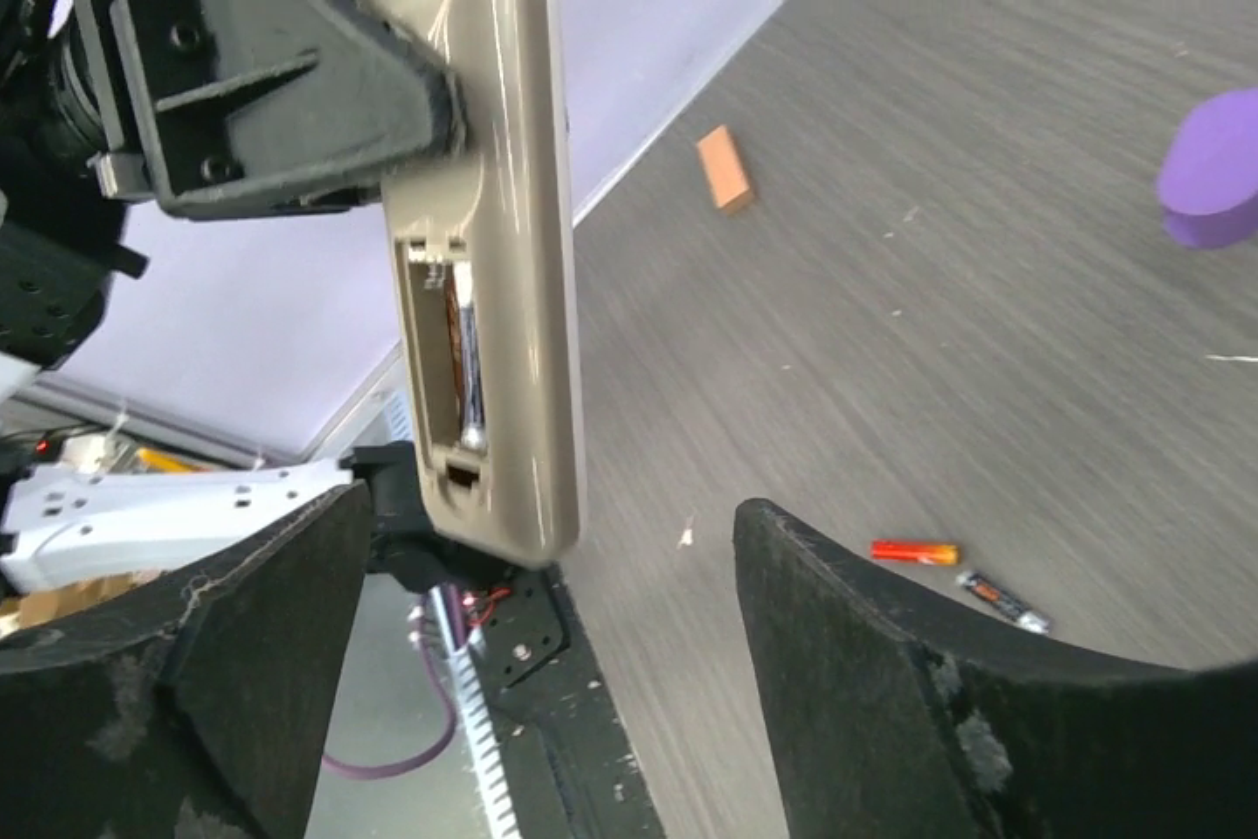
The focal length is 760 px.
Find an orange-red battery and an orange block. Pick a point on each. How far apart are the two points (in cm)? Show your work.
Orange-red battery: pixel (947, 554), depth ~ 37.7 cm
Orange block: pixel (731, 187), depth ~ 55.4 cm
Gap in the image plane ~ 24.8 cm
Depth gap = 55.4 - 37.7 = 17.7 cm
Distance = sqrt(gap in the image plane**2 + depth gap**2) = sqrt(24.8**2 + 17.7**2) = 30.5 cm
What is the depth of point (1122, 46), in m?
0.412
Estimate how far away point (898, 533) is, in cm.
40.5
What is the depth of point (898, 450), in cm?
42.0
